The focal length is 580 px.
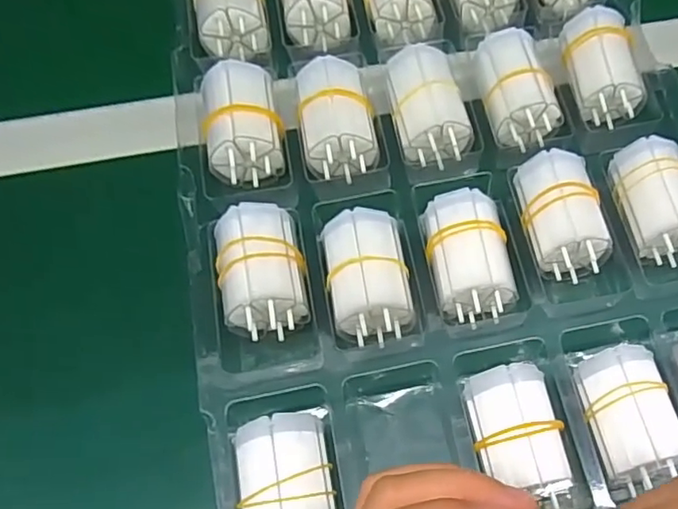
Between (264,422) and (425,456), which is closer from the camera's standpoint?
(264,422)

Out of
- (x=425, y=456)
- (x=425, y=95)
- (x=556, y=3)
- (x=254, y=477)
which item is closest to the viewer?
(x=254, y=477)

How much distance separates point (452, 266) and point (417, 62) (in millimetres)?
130

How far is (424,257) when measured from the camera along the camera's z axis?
0.968 ft

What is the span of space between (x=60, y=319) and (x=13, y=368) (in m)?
0.045

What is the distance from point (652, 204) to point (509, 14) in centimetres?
17.2

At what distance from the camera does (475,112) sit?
337 millimetres

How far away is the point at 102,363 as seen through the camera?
1.509 ft

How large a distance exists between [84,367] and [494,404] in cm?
32.0

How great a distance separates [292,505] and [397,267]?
0.119 m

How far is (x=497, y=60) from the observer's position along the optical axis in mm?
336

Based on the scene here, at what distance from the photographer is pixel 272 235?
30.0 cm

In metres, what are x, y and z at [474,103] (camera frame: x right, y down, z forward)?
(0.080, -0.085, 0.339)

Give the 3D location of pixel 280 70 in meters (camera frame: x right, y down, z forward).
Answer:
(-0.029, -0.107, 0.385)

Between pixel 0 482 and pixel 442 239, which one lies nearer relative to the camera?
pixel 442 239

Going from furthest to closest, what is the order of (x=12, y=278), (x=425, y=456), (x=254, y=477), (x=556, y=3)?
(x=12, y=278) > (x=556, y=3) > (x=425, y=456) > (x=254, y=477)

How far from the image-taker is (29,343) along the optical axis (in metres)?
0.425

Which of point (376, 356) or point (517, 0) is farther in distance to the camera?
point (517, 0)

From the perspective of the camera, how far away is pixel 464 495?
0.169 metres

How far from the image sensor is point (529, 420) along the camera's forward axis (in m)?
0.234

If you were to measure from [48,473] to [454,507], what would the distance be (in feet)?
1.135

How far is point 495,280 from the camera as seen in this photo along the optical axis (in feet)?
0.887

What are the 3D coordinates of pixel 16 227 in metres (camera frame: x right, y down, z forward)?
(-0.198, -0.012, 0.431)
